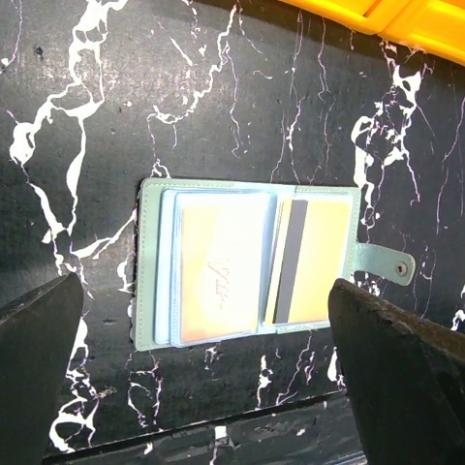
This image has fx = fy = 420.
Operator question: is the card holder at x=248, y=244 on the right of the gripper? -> yes
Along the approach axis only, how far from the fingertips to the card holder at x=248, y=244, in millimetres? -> 83 mm
